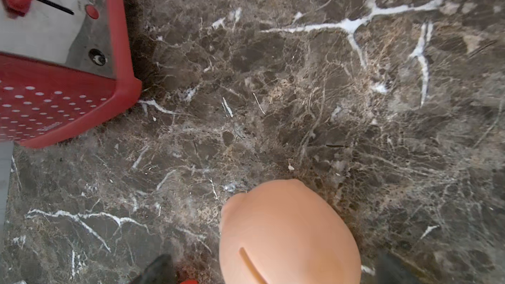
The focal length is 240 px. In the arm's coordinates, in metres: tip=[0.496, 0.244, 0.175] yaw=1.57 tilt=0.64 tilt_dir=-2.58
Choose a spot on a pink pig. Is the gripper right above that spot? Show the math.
Pink pig: pixel (289, 262)
Spot straight below the gripper: (320, 212)
Gap right in the picture ~ -0.014 m
Gap up in the picture ~ -0.024 m
Picture right, in the arm's axes = (cos(yaw), sin(yaw)) = (cos(1.57), sin(1.57)) = (0.001, 1.000)
Picture up, in the arm's axes = (-sin(yaw), cos(yaw)) = (-1.000, 0.001)
Move = gap right * picture right + gap up * picture up = -0.014 * (0.001, 1.000) + (-0.024) * (-1.000, 0.001) = (0.024, -0.014) m
New position = tip + move = (0.496, 0.244) + (0.024, -0.014) = (0.520, 0.230) m
Distance to move = sqrt(0.024**2 + (-0.014)**2) = 0.028 m
Lined up (within 0.02 m)? 0.028 >= 0.02, so no
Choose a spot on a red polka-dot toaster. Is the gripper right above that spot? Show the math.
Red polka-dot toaster: pixel (26, 66)
Spot straight below the gripper: (320, 212)
Gap right in the picture ~ -0.263 m
Gap up in the picture ~ 0.116 m
Picture right, in the arm's axes = (cos(yaw), sin(yaw)) = (cos(1.57), sin(1.57)) = (0.001, 1.000)
Picture up, in the arm's axes = (-sin(yaw), cos(yaw)) = (-1.000, 0.001)
Move = gap right * picture right + gap up * picture up = -0.263 * (0.001, 1.000) + 0.116 * (-1.000, 0.001) = (-0.116, -0.263) m
New position = tip + move = (0.496, 0.244) + (-0.116, -0.263) = (0.380, -0.019) m
Distance to move = sqrt((-0.116)**2 + (-0.263)**2) = 0.287 m
Lined up (within 0.02 m)? 0.287 >= 0.02, so no
